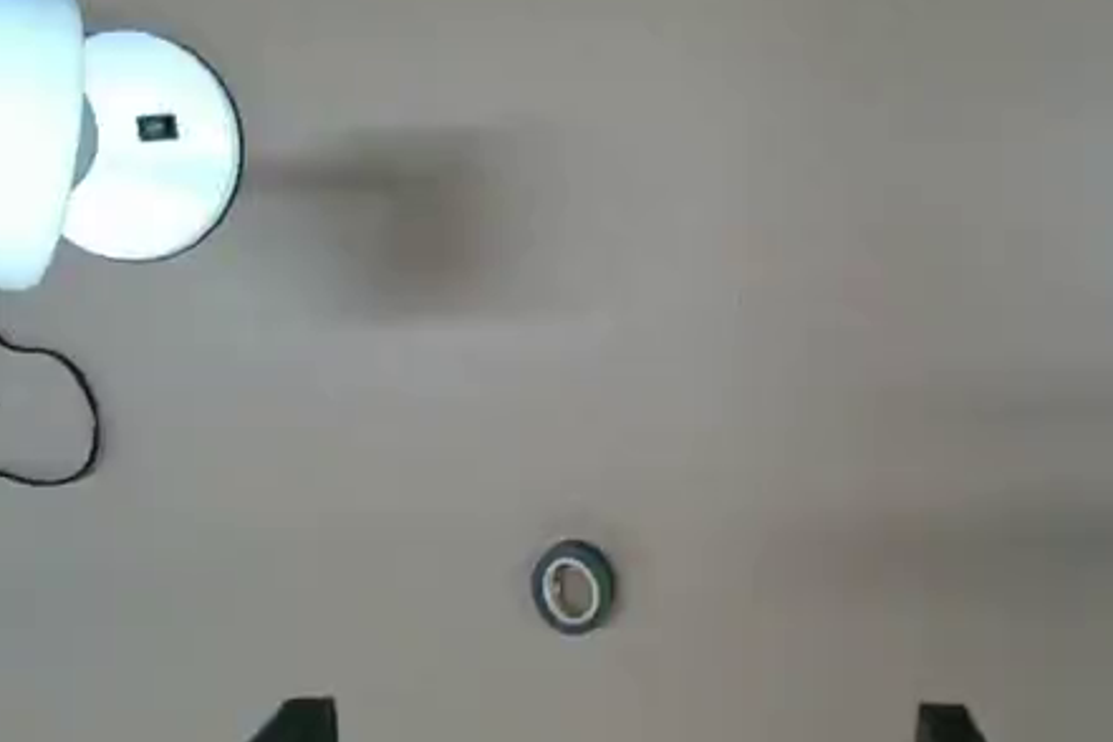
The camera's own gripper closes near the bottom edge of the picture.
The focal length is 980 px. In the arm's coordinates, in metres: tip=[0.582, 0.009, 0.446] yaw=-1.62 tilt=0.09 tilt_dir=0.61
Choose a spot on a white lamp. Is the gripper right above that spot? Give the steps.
White lamp: at (29, 132)
Spot straight below the gripper: (725, 442)
Offset right in the image ≈ -0.225 m
Offset up in the image ≈ 0.132 m
Image right, in the arm's axes = (cos(yaw), sin(yaw)) = (cos(-1.62), sin(-1.62)) = (-0.049, -0.999)
Image up, in the arm's axes = (-sin(yaw), cos(yaw)) = (0.999, -0.049)
Move = offset right × image right + offset up × image up = -0.225 × (-0.049, -0.999) + 0.132 × (0.999, -0.049) = (0.143, 0.218) m
Target = tip + move = (0.582, 0.009) + (0.143, 0.218) = (0.725, 0.227) m
Length of the move = √(0.143² + 0.218²) = 0.261 m
Lined up (within 0.02 m)? 0.261 ≥ 0.02, so no
